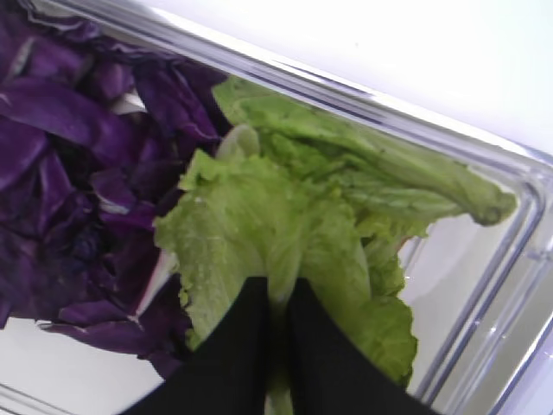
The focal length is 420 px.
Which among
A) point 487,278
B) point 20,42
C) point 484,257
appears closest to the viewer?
point 487,278

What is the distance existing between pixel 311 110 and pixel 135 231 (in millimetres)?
79

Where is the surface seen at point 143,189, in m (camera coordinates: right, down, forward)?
(-0.046, -0.002, 0.143)

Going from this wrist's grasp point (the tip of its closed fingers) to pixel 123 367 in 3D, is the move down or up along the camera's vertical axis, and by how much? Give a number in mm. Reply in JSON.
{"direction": "down", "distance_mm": 47}

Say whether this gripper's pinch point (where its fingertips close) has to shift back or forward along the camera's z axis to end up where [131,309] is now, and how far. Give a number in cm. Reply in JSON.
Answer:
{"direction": "forward", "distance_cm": 3.4}

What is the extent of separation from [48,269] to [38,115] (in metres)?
0.056

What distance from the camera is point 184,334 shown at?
0.168 meters

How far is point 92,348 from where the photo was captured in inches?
7.68

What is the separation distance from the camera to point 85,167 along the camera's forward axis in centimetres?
14.0

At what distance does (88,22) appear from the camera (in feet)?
0.432

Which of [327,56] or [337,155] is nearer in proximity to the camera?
[337,155]

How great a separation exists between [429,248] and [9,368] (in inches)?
7.94

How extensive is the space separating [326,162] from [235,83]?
39 millimetres

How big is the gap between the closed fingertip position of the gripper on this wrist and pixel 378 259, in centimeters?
4.5

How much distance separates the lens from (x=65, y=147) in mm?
136

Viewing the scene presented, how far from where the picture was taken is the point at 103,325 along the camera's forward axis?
164 millimetres

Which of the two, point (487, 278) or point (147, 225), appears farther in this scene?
point (147, 225)

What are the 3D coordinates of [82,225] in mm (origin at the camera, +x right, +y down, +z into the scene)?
(-67, 11, 146)

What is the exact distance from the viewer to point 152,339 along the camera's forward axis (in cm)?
16.6

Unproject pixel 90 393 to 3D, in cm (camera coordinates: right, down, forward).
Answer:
(-8.9, 9.4, 20.2)

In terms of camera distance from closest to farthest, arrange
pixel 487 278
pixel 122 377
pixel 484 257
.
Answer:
pixel 487 278, pixel 484 257, pixel 122 377

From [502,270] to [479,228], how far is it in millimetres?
48

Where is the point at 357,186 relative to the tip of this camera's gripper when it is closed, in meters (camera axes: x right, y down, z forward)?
(0.024, -0.035, 0.006)

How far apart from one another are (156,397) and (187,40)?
10.6cm

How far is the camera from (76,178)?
5.50 inches

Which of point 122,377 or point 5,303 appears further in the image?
point 122,377

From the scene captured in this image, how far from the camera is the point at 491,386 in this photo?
156 mm
